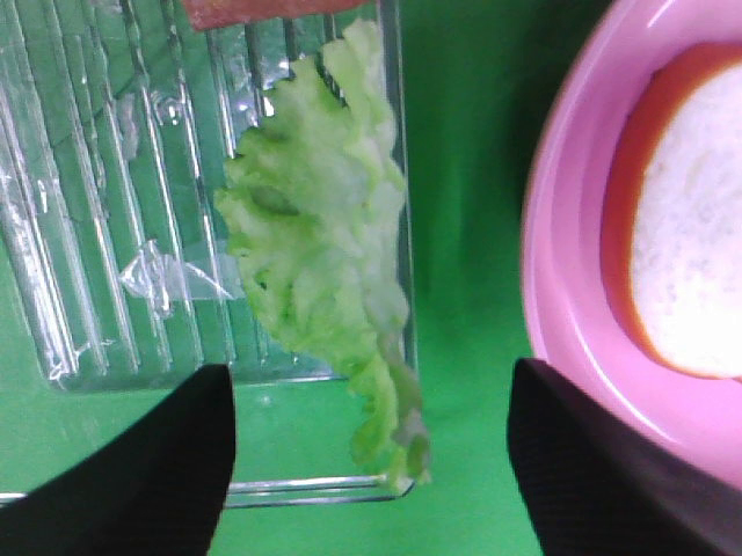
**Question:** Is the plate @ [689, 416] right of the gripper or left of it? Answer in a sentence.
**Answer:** Relative to the end effector, the plate @ [689, 416] falls on the right.

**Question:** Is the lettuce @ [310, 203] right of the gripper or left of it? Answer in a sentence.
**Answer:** Relative to the end effector, the lettuce @ [310, 203] falls on the left.

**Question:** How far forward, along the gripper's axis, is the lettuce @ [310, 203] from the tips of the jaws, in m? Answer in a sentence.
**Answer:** In the pointing direction, the distance still to close between the jaws and the lettuce @ [310, 203] is 0.067 m.

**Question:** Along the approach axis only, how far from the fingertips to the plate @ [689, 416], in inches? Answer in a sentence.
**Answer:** The gripper's remaining advance to be level with the plate @ [689, 416] is 2.1 in.

